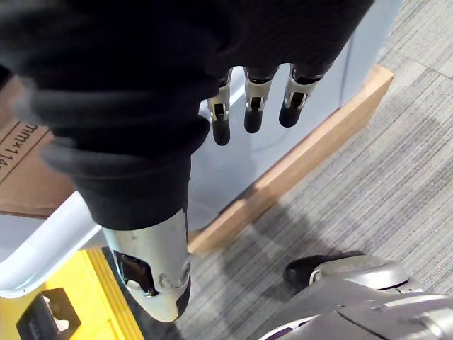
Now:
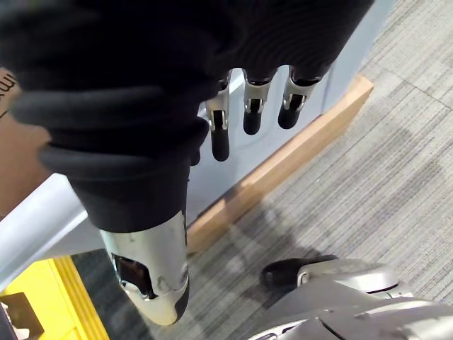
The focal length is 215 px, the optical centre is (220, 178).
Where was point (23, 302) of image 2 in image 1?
[62, 296]
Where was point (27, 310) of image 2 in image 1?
[66, 303]
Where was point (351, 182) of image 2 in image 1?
[375, 175]
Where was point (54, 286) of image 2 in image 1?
[90, 281]
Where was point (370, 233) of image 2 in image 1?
[398, 228]
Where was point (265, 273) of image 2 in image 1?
[288, 270]
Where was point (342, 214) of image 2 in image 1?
[367, 209]
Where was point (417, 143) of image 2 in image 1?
[446, 132]
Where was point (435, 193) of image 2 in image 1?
out of view
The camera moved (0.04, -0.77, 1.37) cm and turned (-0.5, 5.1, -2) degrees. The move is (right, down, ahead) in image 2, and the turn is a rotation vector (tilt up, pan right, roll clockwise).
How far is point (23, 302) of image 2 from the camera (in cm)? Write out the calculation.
Same point in image 1: (62, 296)
Lens distortion: small
With the camera's turn undone = (62, 296) rotated by (0.5, -5.1, 2) degrees = (27, 296)
Shift in y = 296 − 302 = -6 px, too small to triangulate
Depth ≈ 43.9 cm
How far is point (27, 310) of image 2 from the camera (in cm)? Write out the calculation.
Same point in image 1: (66, 303)
Lens distortion: small
With the camera's turn undone = (66, 303) rotated by (0.5, -5.1, 2) degrees = (31, 303)
Shift in y = 303 − 310 = -7 px, too small to triangulate
Depth ≈ 43.1 cm
